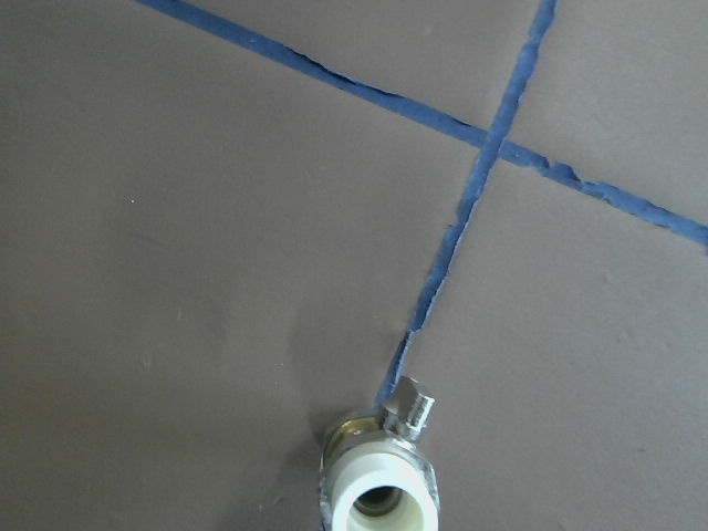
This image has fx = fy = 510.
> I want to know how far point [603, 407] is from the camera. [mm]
About 264 millimeters.
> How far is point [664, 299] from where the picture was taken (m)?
About 0.268 meters.
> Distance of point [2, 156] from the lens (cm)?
About 26.2 centimeters.
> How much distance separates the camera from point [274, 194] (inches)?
About 10.5 inches.
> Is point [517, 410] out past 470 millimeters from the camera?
No.
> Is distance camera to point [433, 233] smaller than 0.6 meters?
Yes.
